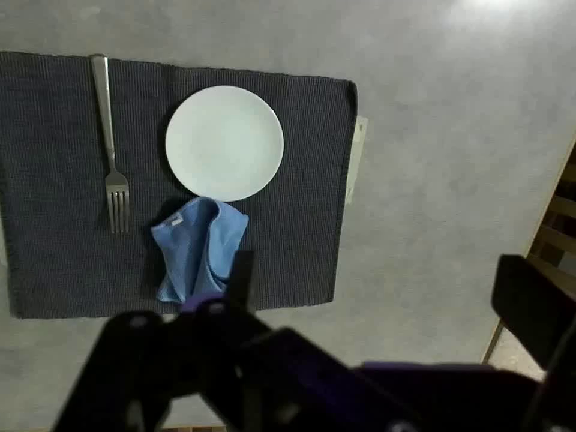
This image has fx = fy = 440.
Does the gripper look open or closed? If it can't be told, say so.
Can't tell for certain

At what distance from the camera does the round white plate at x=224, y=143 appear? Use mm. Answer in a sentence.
The range from the camera to the round white plate at x=224, y=143 is 532 mm.

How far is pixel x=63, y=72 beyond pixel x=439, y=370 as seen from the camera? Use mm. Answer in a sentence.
The depth of pixel x=63, y=72 exceeds that of pixel x=439, y=370 by 380 mm.

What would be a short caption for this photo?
Robot gripper over a place setting

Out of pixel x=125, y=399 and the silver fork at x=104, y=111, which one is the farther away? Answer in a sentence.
As for pixel x=125, y=399 and the silver fork at x=104, y=111, the farther away is the silver fork at x=104, y=111.

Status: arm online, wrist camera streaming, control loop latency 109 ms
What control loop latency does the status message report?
The reported control loop latency is 109 ms.

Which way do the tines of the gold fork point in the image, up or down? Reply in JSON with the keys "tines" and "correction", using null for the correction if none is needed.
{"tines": "down", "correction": "The fork is silver, not gold."}

